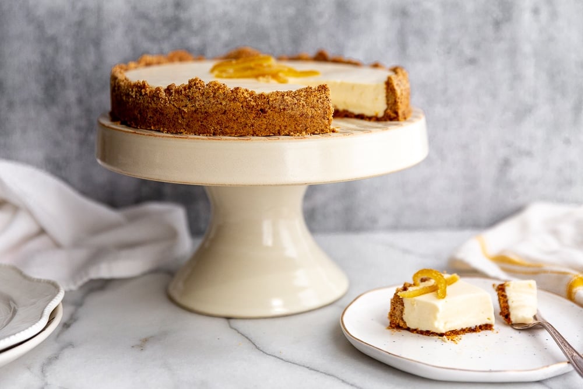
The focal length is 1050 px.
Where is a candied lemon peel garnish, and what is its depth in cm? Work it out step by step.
Position in the image: (258, 69)
Opposite edges: (211, 67), (319, 73)
Apparent size = sqrt((319 - 211)^2 + (73 - 67)^2) = 108 px
True size: about 9.0 cm
Depth = focal length * true size / apparent size = 1050 * 9.0 / 108 = 87.5 cm
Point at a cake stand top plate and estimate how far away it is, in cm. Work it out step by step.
Position in the image: (264, 153)
Opposite edges: (98, 158), (427, 151)
Apparent size = sqrt((427 - 98)^2 + (158 - 151)^2) = 329 px
True size: about 24.7 cm
Depth = focal length * true size / apparent size = 1050 * 24.7 / 329 = 78.8 cm
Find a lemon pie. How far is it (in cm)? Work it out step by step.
Position in the image: (255, 94)
Opposite edges: (112, 94), (408, 92)
Apparent size = sqrt((408 - 112)^2 + (94 - 92)^2) = 296 px
True size: about 23.7 cm
Depth = focal length * true size / apparent size = 1050 * 23.7 / 296 = 84.1 cm
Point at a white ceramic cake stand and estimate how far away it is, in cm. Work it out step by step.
Position in the image: (260, 205)
Opposite edges: (104, 165), (425, 154)
Apparent size = sqrt((425 - 104)^2 + (165 - 154)^2) = 321 px
True size: about 26.6 cm
Depth = focal length * true size / apparent size = 1050 * 26.6 / 321 = 87.0 cm
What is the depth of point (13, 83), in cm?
104.1
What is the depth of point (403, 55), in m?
1.070
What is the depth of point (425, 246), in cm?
105.8
